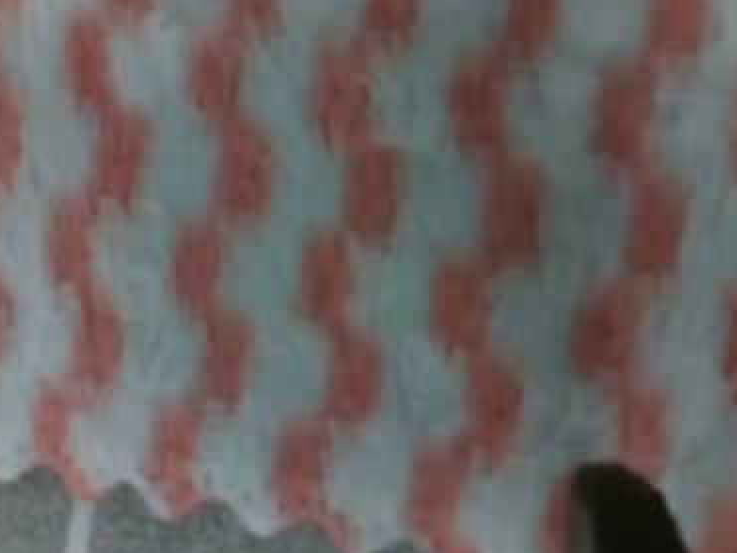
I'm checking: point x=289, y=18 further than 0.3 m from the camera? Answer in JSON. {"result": false}
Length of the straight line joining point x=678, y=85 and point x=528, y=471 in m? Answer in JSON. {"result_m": 0.044}
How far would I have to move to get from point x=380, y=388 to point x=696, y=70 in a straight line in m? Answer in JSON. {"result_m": 0.047}
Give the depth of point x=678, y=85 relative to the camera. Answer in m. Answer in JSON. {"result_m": 0.124}
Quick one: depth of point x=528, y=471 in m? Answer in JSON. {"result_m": 0.132}
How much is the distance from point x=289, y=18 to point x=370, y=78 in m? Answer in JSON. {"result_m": 0.011}
